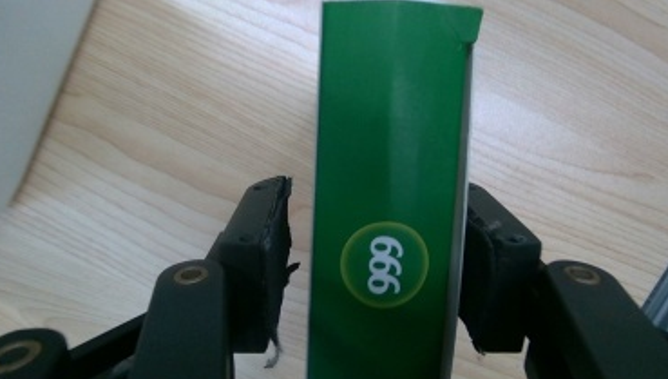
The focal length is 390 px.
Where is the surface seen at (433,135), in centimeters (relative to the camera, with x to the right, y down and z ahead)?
(1.8, -1.0, 7.2)

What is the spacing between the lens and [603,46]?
0.671ft

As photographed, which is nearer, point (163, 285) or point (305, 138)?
point (163, 285)

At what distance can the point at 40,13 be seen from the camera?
6.49 inches

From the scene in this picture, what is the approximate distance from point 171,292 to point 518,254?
6.3 cm

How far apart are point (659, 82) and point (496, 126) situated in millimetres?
88

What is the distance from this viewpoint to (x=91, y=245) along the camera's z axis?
0.716 ft

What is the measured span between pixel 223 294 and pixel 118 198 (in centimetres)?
17.9

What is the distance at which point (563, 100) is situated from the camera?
209 millimetres

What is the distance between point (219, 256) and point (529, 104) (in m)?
0.192

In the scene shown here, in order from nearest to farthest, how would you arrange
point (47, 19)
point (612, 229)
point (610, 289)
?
point (610, 289) → point (47, 19) → point (612, 229)

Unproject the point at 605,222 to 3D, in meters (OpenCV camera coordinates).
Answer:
(0.152, 0.018, 0.219)

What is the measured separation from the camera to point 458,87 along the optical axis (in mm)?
72

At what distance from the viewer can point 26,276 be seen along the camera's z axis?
22.1 cm

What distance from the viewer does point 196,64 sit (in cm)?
20.4

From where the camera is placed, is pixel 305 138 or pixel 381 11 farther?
pixel 305 138

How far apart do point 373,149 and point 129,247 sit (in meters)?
0.194

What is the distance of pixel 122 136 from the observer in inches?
8.23

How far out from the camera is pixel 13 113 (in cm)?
17.7

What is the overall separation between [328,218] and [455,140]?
1.09 inches

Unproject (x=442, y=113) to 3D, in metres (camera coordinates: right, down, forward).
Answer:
(0.020, -0.014, 0.072)

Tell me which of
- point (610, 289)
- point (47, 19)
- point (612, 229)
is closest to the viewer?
point (610, 289)
